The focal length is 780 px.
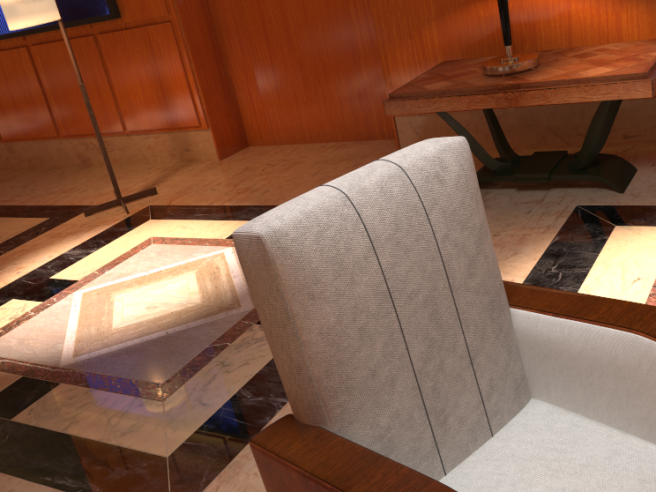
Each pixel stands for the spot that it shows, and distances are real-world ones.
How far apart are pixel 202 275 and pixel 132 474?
1.50 meters

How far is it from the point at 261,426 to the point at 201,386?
0.41 m

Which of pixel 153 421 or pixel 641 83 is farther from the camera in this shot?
pixel 641 83

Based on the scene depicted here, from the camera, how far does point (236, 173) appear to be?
5432 millimetres

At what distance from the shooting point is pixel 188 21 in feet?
18.2

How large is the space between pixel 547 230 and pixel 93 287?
7.35 feet

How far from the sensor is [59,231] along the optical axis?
16.6ft

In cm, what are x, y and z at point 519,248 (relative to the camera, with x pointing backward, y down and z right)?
(-332, 1, 82)

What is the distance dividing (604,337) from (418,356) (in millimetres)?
369

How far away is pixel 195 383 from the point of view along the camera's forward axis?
9.39 feet

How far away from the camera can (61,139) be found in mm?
6711

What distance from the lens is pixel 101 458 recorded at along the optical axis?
255 cm

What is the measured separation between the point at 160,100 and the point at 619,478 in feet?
16.4

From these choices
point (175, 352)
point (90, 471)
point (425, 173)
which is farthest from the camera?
point (175, 352)

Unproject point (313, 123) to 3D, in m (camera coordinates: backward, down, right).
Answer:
(-5.68, -0.89, -0.10)

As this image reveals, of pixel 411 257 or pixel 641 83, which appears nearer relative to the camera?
pixel 411 257

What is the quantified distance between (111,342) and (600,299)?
2298mm

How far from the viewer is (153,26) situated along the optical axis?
18.3 feet

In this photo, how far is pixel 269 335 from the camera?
142 centimetres

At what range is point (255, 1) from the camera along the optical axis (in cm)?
549

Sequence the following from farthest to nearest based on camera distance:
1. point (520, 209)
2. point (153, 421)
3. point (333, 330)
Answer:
point (520, 209) → point (153, 421) → point (333, 330)

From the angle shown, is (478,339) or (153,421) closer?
(478,339)

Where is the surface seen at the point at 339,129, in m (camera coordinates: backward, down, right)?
(-5.58, -0.83, 0.08)
